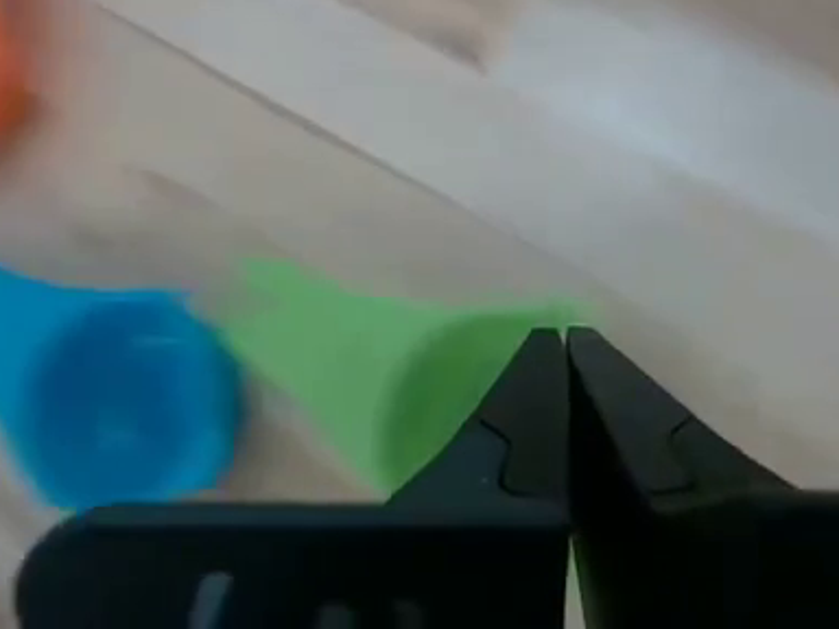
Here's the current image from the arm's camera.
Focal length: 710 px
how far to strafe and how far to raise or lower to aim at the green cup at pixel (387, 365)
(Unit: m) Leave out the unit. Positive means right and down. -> -0.042, +0.061
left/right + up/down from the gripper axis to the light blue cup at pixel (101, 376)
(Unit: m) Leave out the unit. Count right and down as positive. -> -0.128, +0.059
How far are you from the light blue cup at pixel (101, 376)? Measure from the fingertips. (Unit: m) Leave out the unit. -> 0.167
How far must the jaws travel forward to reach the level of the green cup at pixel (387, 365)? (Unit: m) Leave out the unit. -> 0.101
